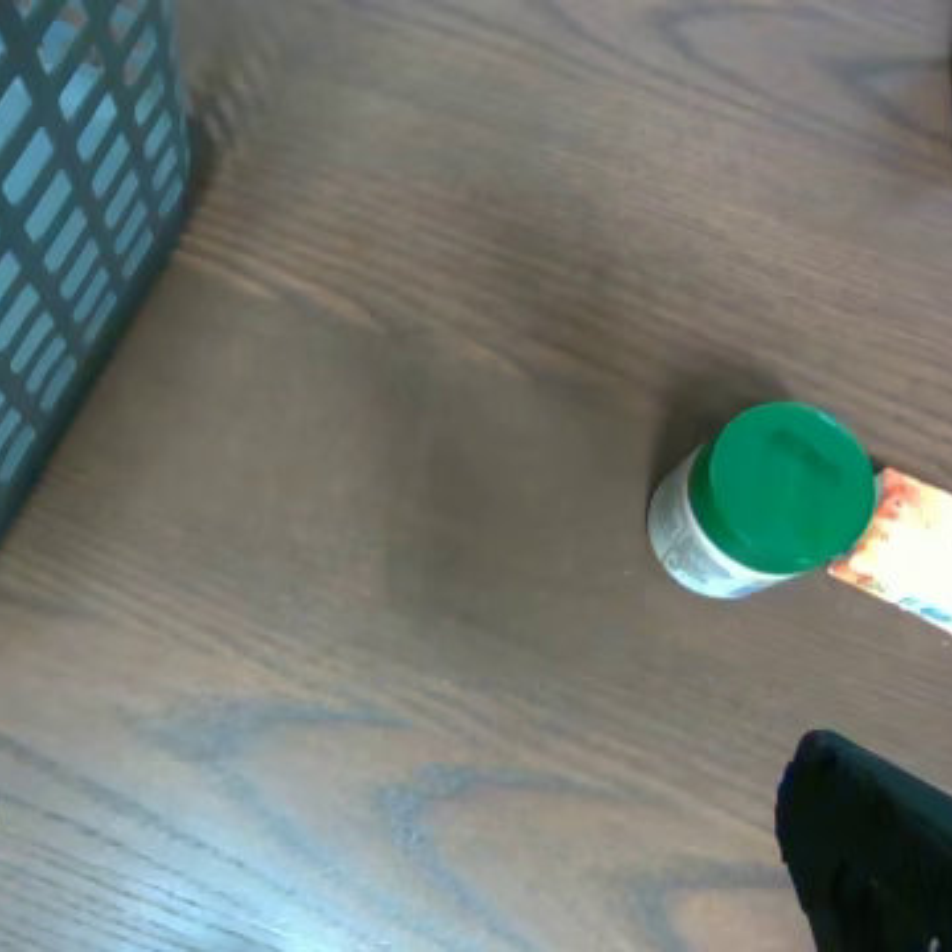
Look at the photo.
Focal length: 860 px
side offset the jar	Right: 14.8 cm
the jar camera range	33.0 cm
